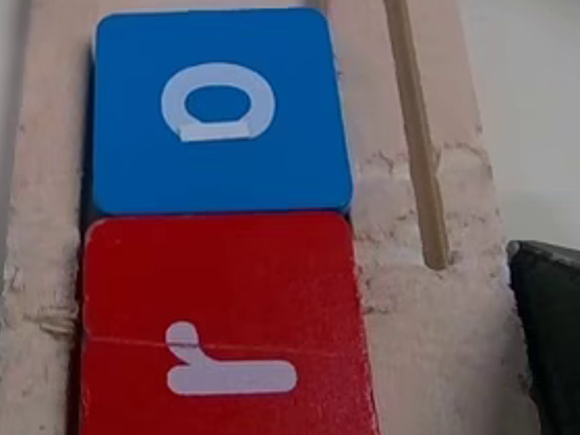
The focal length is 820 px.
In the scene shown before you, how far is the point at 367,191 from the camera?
0.336 feet

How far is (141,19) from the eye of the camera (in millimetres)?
106

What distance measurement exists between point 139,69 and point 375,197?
0.109ft

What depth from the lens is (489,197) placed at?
105 millimetres

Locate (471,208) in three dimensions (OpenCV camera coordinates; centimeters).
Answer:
(2.1, -0.1, 10.4)

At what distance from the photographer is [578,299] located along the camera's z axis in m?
0.09

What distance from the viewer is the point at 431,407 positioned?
9.3 cm

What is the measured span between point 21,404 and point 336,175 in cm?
4.4

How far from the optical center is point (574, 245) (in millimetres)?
106

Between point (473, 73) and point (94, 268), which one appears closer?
point (94, 268)

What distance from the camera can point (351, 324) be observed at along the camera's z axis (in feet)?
0.29

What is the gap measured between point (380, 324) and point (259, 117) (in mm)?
28

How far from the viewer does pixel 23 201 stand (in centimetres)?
9.7

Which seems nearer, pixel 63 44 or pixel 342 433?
pixel 342 433

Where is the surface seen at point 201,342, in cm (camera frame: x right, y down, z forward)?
(-0.9, 1.3, 8.7)

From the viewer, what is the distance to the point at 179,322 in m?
0.09

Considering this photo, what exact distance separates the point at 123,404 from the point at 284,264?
0.02 m

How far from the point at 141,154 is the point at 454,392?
0.04 m

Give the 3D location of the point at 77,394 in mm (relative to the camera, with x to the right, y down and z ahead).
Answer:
(-23, 20, 88)

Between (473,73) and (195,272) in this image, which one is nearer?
(195,272)
